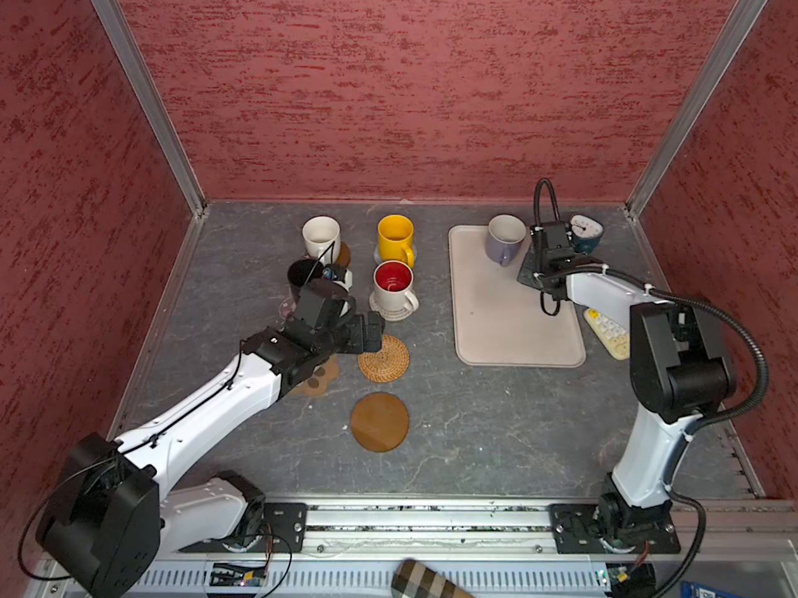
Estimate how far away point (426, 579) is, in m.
0.689
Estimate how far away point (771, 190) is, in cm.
82.5
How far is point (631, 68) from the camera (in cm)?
96.4
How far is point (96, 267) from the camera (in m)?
0.862
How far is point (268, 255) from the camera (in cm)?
113.1
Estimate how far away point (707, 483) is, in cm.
81.1
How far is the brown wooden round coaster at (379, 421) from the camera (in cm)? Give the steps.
Endpoints: (357, 399), (401, 443)
True size ≈ 11.5 cm
Apparent size = √((401 - 357)² + (443 - 399)²) = 62 px
Focal length ≈ 460 px
Distance = focal length × true size / apparent size = 460 × 11.5 / 62 = 85.3 cm
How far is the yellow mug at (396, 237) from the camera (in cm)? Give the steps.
Endpoints: (396, 212), (396, 262)
True size ≈ 11.8 cm
Apparent size = 262 - 212 = 50 px
Distance = focal length × true size / apparent size = 460 × 11.8 / 50 = 108.6 cm
